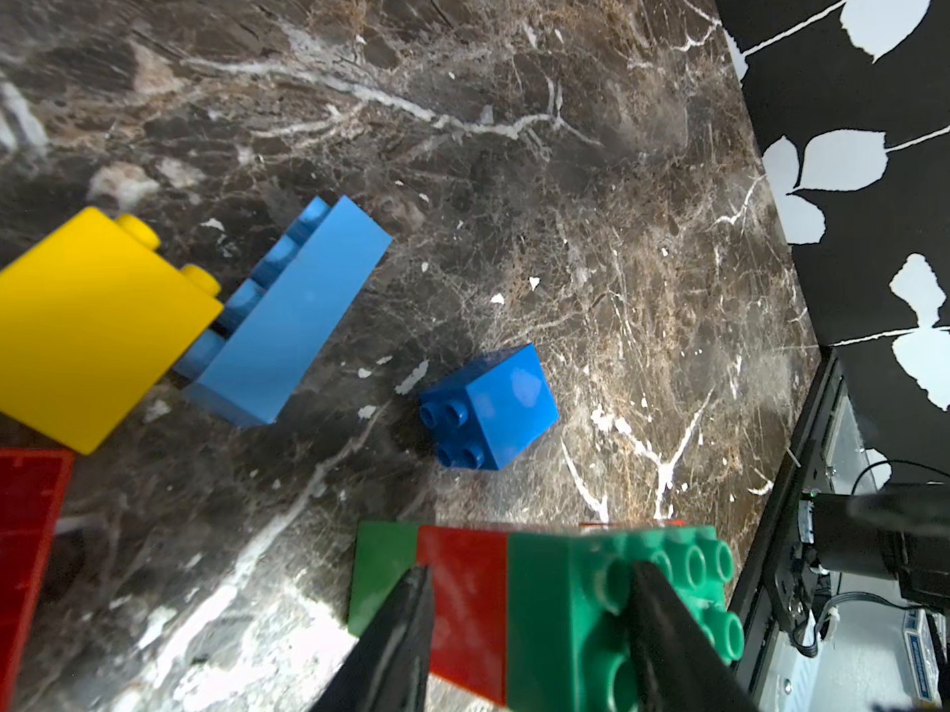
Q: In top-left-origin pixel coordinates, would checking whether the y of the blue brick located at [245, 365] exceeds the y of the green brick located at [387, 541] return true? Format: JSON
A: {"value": "no"}
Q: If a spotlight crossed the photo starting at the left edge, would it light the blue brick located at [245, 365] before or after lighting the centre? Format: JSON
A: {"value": "before"}
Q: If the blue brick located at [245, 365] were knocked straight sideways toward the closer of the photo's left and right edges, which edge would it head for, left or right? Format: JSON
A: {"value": "left"}
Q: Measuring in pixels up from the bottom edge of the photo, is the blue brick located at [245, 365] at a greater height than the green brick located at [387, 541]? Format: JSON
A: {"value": "yes"}
